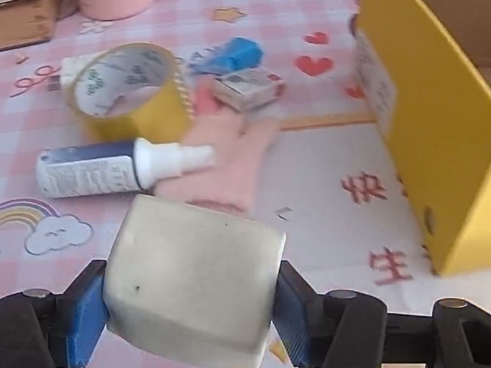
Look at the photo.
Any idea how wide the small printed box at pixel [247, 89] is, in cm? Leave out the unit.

3.5

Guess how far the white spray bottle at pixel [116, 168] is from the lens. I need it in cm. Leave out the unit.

31.5

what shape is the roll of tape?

It's a ring with a hollow centre.

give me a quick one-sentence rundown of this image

A gripper holds a pale block above a pink checked tablecloth with a roll of tape, a small bottle, a pink glove-like item, a little box and a big yellow box around it.

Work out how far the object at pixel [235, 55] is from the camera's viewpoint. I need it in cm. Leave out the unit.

41.6

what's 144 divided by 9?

16

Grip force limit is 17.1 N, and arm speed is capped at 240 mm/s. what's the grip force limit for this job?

17.1 N

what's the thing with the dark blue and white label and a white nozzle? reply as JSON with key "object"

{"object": "small bottle"}

